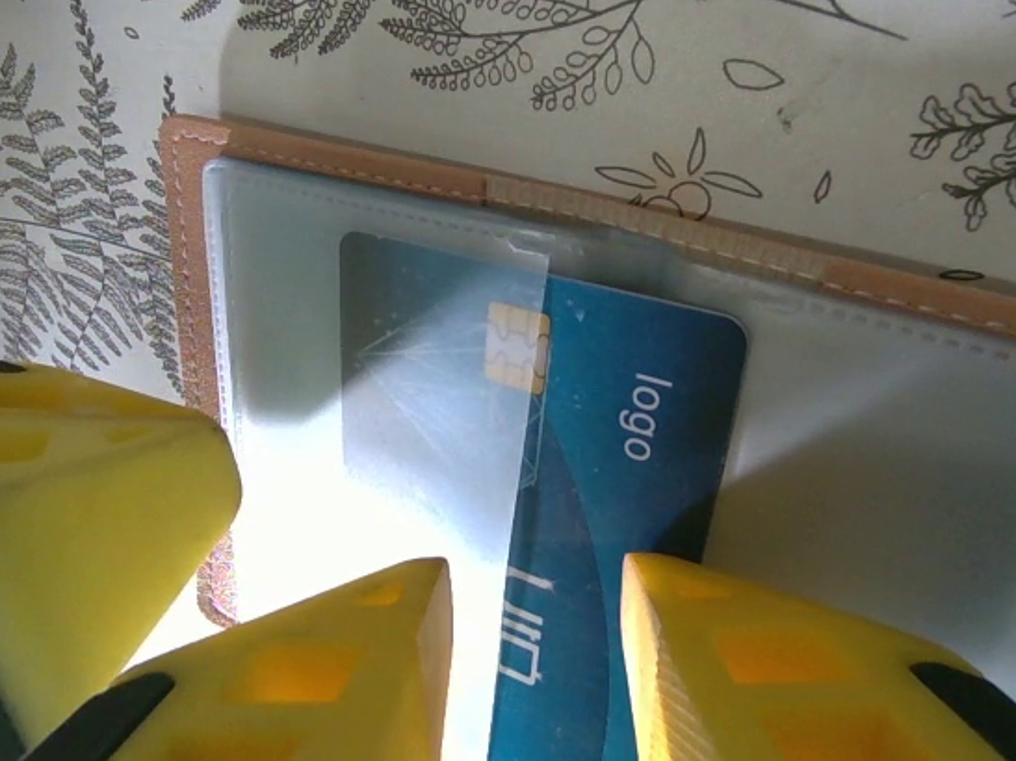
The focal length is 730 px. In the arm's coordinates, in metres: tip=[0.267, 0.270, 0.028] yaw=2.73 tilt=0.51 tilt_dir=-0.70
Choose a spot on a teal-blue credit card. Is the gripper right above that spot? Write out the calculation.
Teal-blue credit card: pixel (632, 390)
Going straight down, the gripper lands at: (564, 558)
Gap right in the image ≈ 0.008 m
Gap up in the image ≈ 0.026 m
Image right, in the arm's axes = (cos(yaw), sin(yaw)) = (cos(2.73), sin(2.73)) = (-0.916, 0.400)
Image up, in the arm's axes = (-sin(yaw), cos(yaw)) = (-0.400, -0.916)
Move = gap right × image right + gap up × image up = 0.008 × (-0.916, 0.400) + 0.026 × (-0.400, -0.916) = (-0.018, -0.021) m
Goal = tip + move = (0.267, 0.270) + (-0.018, -0.021) = (0.249, 0.249) m
Length of the move = √((-0.018)² + (-0.021)²) = 0.028 m
Lined up (within 0.02 m)? 0.028 ≥ 0.02, so no
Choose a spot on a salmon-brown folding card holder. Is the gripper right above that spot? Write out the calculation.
Salmon-brown folding card holder: pixel (426, 342)
Going straight down, the gripper lands at: (564, 558)
Gap right in the image ≈ -0.022 m
Gap up in the image ≈ 0.028 m
Image right, in the arm's axes = (cos(yaw), sin(yaw)) = (cos(2.73), sin(2.73)) = (-0.916, 0.400)
Image up, in the arm's axes = (-sin(yaw), cos(yaw)) = (-0.400, -0.916)
Move = gap right × image right + gap up × image up = -0.022 × (-0.916, 0.400) + 0.028 × (-0.400, -0.916) = (0.009, -0.034) m
Goal = tip + move = (0.267, 0.270) + (0.009, -0.034) = (0.276, 0.236) m
Length of the move = √(0.009² + (-0.034)²) = 0.035 m
Lined up (within 0.02 m)? 0.035 ≥ 0.02, so no
